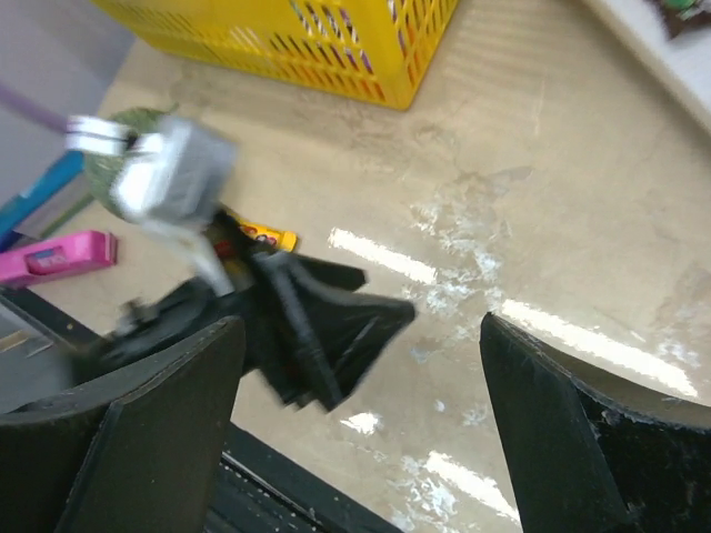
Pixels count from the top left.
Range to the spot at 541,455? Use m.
0.099 metres
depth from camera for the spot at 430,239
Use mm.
413 millimetres
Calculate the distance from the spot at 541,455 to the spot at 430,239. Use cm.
32.3 centimetres
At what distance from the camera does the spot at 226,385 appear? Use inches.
5.1 inches
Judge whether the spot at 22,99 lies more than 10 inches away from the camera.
yes
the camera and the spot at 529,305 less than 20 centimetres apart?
no
